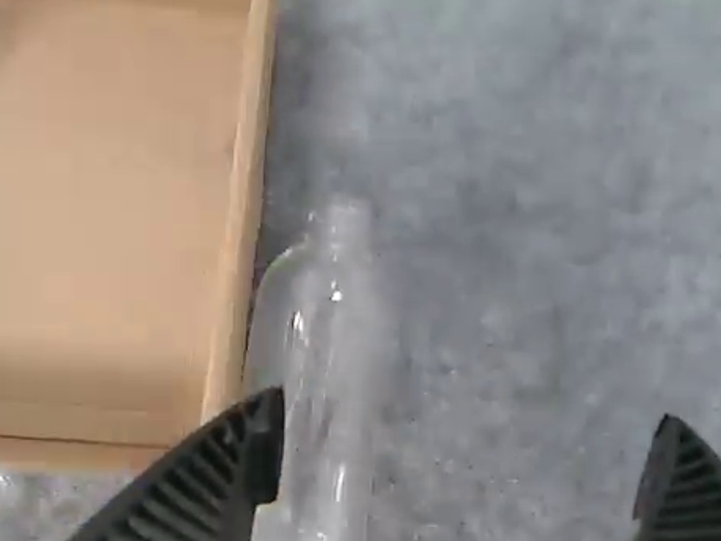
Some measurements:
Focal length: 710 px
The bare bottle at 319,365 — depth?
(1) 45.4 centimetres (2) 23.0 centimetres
2
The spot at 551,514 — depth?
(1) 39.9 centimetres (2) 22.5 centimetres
2
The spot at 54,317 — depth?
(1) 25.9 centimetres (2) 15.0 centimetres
1
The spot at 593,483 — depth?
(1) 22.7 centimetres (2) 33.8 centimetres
1
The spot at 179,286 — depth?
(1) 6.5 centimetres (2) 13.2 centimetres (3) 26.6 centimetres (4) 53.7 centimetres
3
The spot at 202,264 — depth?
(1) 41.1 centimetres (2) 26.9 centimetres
2
